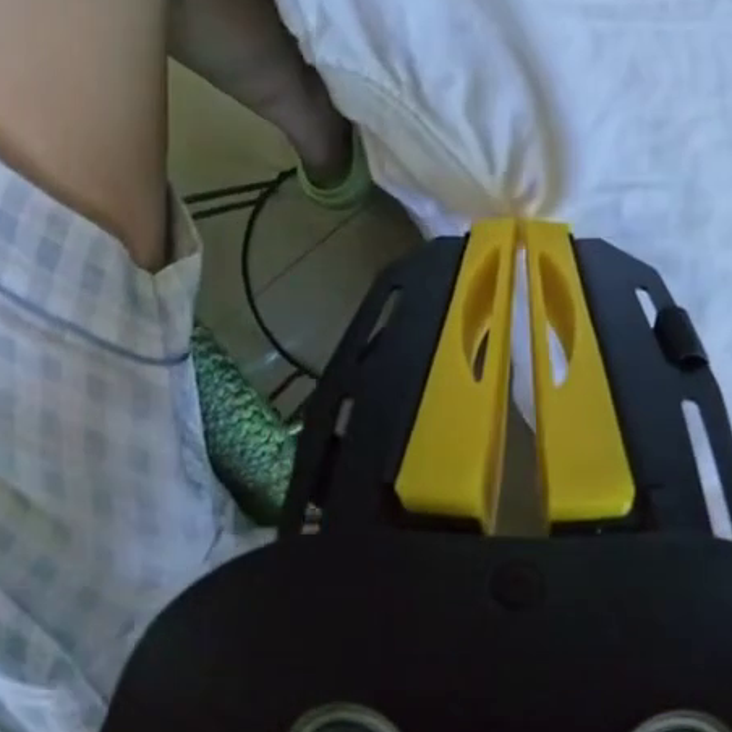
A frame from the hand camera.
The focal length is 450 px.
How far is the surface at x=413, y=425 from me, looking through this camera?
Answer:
0.076 m
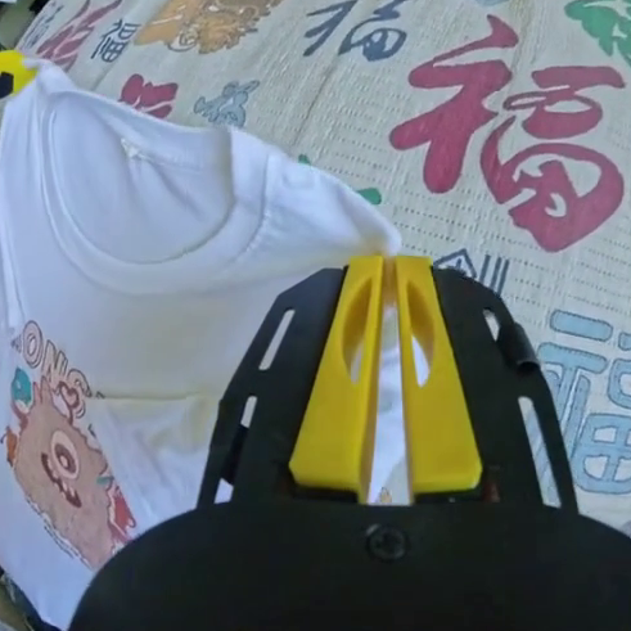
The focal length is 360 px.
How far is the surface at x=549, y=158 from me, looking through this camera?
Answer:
0.266 m
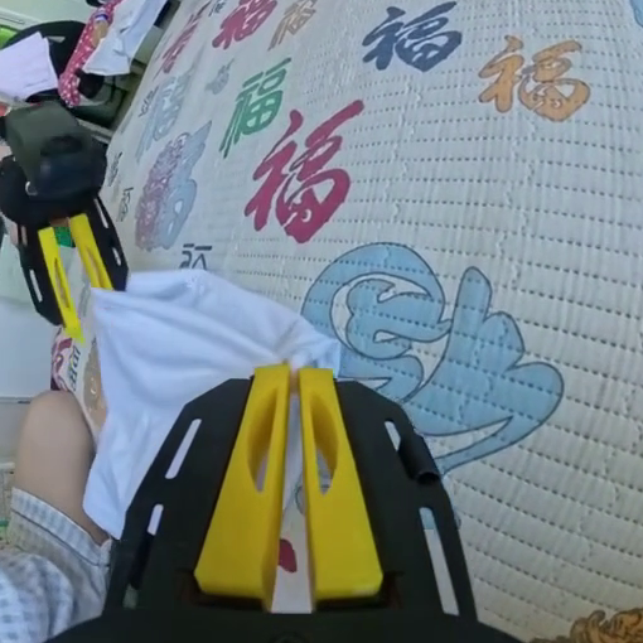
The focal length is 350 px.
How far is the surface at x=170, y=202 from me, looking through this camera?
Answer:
0.478 m
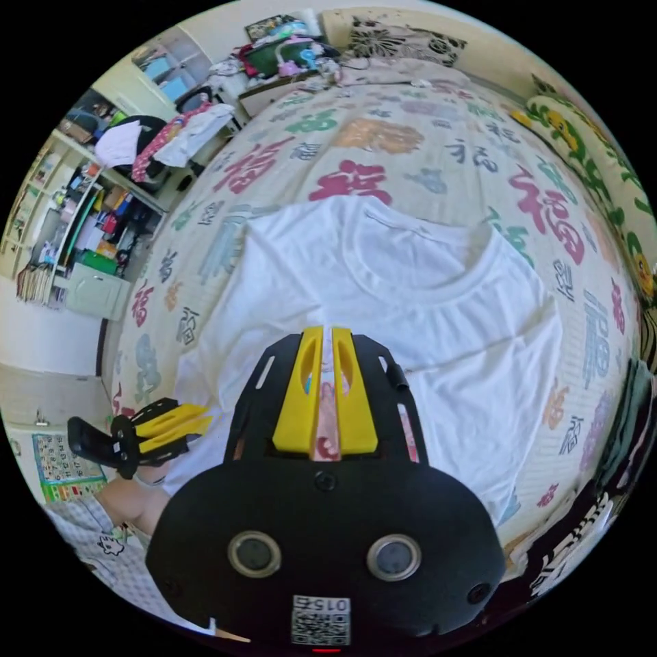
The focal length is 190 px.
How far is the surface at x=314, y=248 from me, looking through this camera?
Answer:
0.280 m
